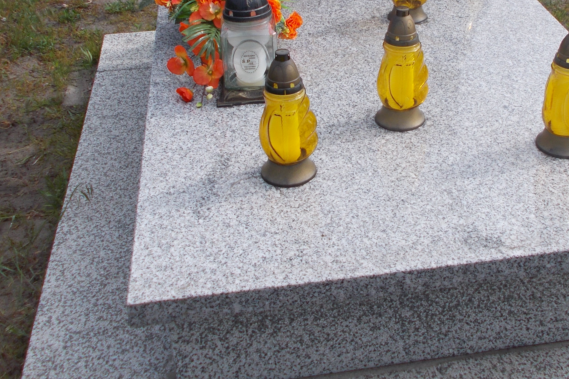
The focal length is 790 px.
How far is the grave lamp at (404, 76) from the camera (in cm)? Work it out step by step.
Opposite edges: (405, 6), (399, 131)
Physical size ≈ 25.9 cm
Apparent size = √((405 - 399)² + (131 - 6)²) = 125 px
Depth = focal length · physical size / apparent size = 790 · 25.9 / 125 = 163.7 cm
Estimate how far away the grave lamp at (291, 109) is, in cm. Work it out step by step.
Opposite edges: (281, 48), (291, 187)
Physical size ≈ 25.8 cm
Apparent size = √((291 - 281)² + (187 - 48)²) = 139 px
Depth = focal length · physical size / apparent size = 790 · 25.8 / 139 = 146.6 cm
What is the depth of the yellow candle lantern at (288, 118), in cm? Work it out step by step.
Opposite edges: (287, 49), (286, 187)
Physical size ≈ 25.6 cm
Apparent size = √((287 - 286)² + (187 - 49)²) = 138 px
Depth = focal length · physical size / apparent size = 790 · 25.6 / 138 = 146.6 cm
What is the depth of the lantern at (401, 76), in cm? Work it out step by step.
Opposite edges: (405, 6), (399, 131)
Physical size ≈ 25.9 cm
Apparent size = √((405 - 399)² + (131 - 6)²) = 125 px
Depth = focal length · physical size / apparent size = 790 · 25.9 / 125 = 163.7 cm
